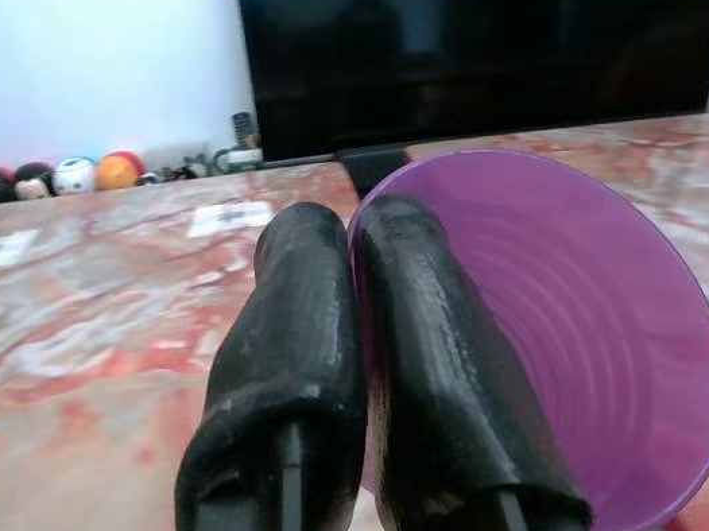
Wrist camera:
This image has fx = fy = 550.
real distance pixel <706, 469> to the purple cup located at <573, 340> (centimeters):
4.1
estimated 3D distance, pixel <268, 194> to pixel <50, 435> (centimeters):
46.4
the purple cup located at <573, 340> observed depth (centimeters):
13.4
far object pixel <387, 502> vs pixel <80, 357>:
pixel <80, 357>
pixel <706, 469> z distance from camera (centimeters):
9.8
